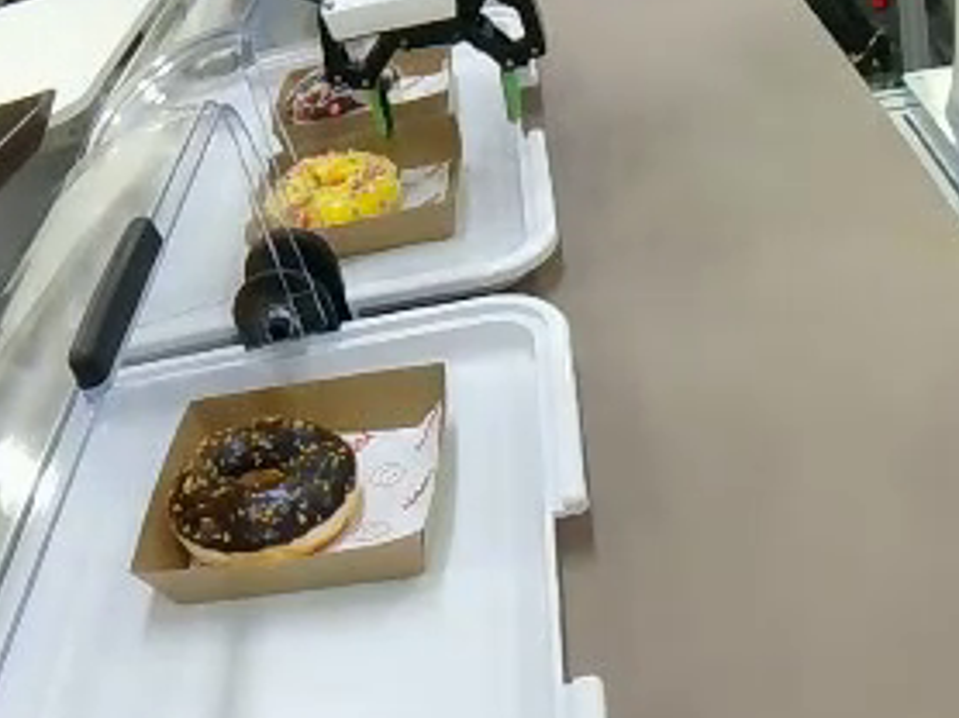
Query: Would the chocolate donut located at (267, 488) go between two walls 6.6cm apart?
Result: No
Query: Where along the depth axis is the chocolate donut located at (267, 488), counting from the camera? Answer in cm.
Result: 58.8cm
